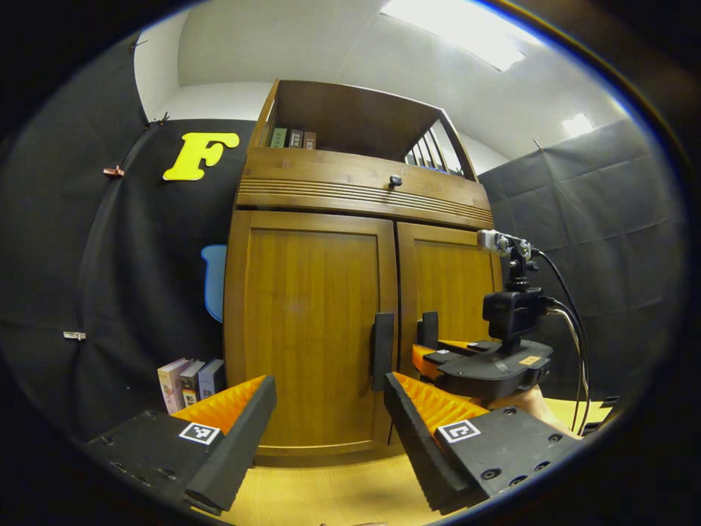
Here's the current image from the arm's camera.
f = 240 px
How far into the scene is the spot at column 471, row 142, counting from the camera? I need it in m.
1.894 m.
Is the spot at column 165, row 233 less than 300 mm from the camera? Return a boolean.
False
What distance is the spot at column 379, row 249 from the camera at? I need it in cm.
40.1 cm.
